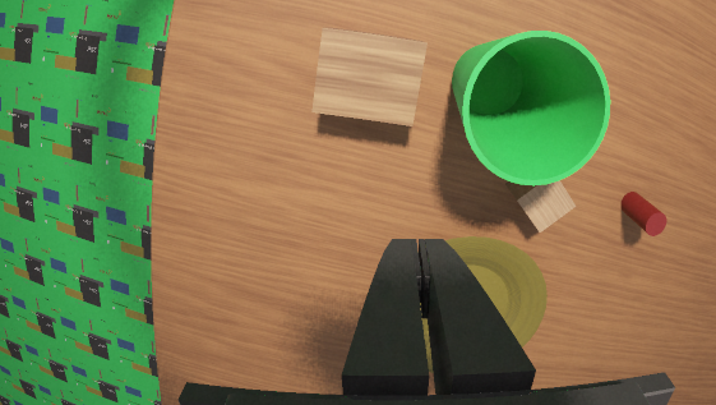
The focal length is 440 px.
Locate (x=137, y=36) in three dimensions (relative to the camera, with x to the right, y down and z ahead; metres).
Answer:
(-0.527, -0.389, 0.906)

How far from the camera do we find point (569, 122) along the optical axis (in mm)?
227

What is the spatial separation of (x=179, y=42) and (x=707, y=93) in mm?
430

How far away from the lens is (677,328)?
0.379 meters

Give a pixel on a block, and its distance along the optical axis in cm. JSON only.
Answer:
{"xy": [368, 76], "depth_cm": 26.3}

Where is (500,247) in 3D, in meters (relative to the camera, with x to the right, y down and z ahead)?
(0.112, 0.035, 0.331)

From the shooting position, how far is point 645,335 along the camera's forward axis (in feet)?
1.256

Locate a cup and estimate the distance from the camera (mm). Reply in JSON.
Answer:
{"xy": [532, 105], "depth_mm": 274}

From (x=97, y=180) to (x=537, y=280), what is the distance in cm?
112.1

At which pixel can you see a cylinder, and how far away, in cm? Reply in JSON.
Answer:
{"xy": [643, 213], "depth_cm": 29.2}

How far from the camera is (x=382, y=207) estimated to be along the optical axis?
1.115 ft

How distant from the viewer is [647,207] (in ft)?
0.962

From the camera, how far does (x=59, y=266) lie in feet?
3.859

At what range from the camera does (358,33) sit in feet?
0.832

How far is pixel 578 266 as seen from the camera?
0.353 meters
